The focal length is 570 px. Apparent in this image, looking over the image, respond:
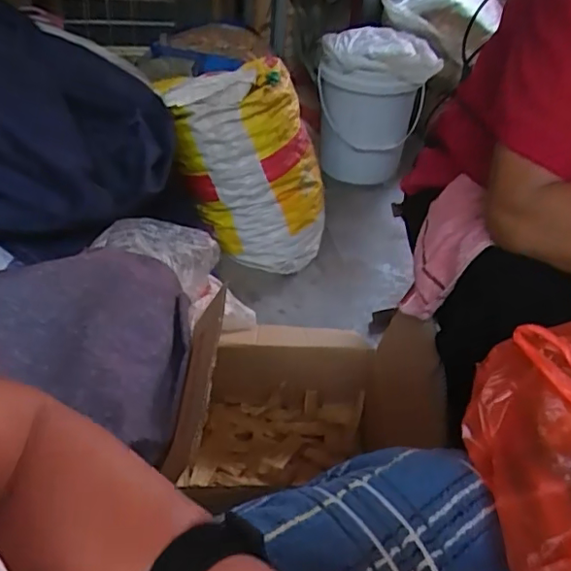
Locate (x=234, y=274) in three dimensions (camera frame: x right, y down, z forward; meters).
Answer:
(-0.116, -0.025, 1.286)

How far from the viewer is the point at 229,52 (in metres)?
1.497

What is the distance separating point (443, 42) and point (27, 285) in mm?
1600

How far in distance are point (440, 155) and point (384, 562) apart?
621 mm

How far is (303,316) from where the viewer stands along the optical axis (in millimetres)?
1173

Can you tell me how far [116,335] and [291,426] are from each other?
0.314 m

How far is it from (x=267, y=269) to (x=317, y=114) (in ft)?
2.159

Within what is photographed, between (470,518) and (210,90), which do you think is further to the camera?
(210,90)

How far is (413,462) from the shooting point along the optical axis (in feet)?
1.323

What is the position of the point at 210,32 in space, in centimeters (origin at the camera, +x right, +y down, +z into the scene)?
(-20.3, -68.1, 152.8)

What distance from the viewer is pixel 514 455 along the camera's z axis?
0.373 m

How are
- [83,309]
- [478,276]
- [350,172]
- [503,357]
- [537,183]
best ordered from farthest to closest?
[350,172]
[83,309]
[478,276]
[537,183]
[503,357]

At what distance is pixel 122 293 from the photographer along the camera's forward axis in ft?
2.568

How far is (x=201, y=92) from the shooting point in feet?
3.580

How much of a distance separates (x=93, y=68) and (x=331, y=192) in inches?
28.48

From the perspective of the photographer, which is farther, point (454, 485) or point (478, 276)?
point (478, 276)

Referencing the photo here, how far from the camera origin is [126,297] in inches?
30.72

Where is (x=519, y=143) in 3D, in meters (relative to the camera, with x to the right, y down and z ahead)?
(0.252, -0.153, 0.612)

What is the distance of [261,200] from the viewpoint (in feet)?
3.967

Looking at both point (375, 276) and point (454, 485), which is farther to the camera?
point (375, 276)

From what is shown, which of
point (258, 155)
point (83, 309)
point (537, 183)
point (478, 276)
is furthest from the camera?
point (258, 155)

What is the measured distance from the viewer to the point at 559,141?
57.0 cm

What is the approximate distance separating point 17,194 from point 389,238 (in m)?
0.848
